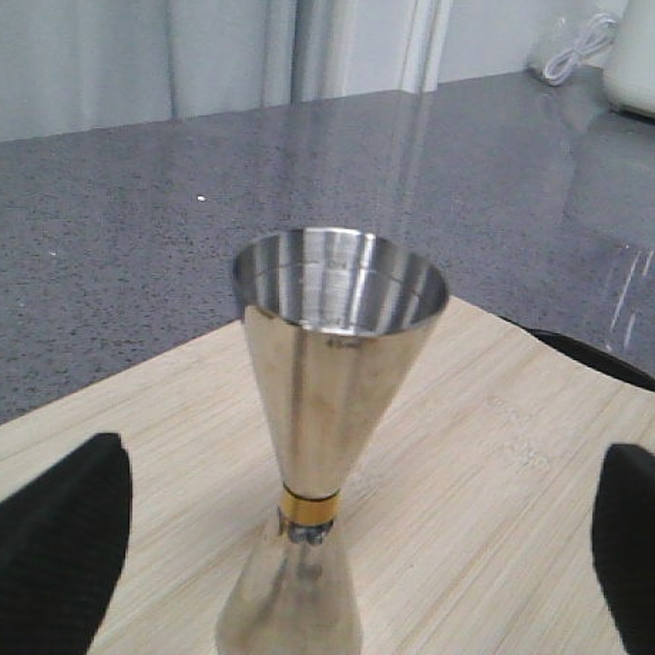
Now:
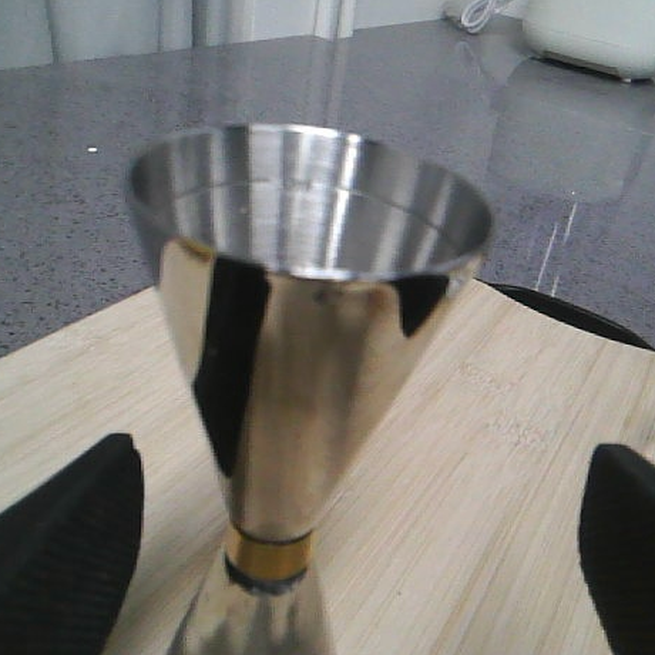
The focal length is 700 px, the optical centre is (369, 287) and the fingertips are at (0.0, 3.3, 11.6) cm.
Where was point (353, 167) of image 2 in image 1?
[369, 254]
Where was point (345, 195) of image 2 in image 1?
[364, 272]
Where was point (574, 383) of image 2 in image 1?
[586, 418]
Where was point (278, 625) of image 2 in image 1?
[310, 558]
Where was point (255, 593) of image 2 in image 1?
[295, 533]
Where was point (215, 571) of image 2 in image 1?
[271, 519]
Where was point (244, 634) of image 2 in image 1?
[287, 562]
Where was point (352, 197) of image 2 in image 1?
[368, 273]
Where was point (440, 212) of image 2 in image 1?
[421, 286]
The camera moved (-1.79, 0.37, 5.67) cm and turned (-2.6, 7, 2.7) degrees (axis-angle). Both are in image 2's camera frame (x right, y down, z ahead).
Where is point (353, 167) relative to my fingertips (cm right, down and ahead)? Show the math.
Same point in image 1: (369, 254)
Lens distortion: small
Corrected for the turn = (369, 254) rotated by (2.6, -7, -2.7) degrees = (281, 224)
Shift in x = 281 - 353 = -72 px
Pixels from centre = 281 - 369 = -88 px
Depth = (focal length × move right - pixels from centre × move ahead) / shift = (700 × (-1.79) - (-88) × 5.67) / (-72) = (-1253 - (-498.96)) / (-72) = -754.04 / (-72) = 10.5 cm
Right of the camera = (x - centre x) × depth / focal length = (353 - 369) × 10.5 / 700 = -0.2 cm
Down from the camera = (y - centre y) × depth / focal length = (167 - 287) × 10.5 / 700 = -1.8 cm
Offset = (right, down, depth) - fingertips = (-0.2, -1.8, 10.5) - (0.0, 3.3, 11.6) = (-0.2, -5.1, -1.1) cm
If I closed now, would that point be between the fingertips? no
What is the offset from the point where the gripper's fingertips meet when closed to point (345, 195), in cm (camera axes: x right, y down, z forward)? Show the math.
Same point in image 1: (364, 272)
Lens distortion: small
Corrected for the turn = (364, 272) rotated by (2.6, -7, -2.7) degrees = (276, 242)
Shift in x = 276 - 345 = -69 px
Pixels from centre = 276 - 369 = -93 px
Depth = (focal length × move right - pixels from centre × move ahead) / shift = (700 × (-1.79) - (-93) × 5.67) / (-69) = (-1253 - (-527.31)) / (-69) = -725.69 / (-69) = 10.5 cm
Right of the camera = (x - centre x) × depth / focal length = (345 - 369) × 10.5 / 700 = -0.4 cm
Down from the camera = (y - centre y) × depth / focal length = (195 - 287) × 10.5 / 700 = -1.4 cm
Offset = (right, down, depth) - fingertips = (-0.4, -1.4, 10.5) - (0.0, 3.3, 11.6) = (-0.4, -4.7, -1.1) cm
If I closed now, would that point be between the fingertips? no
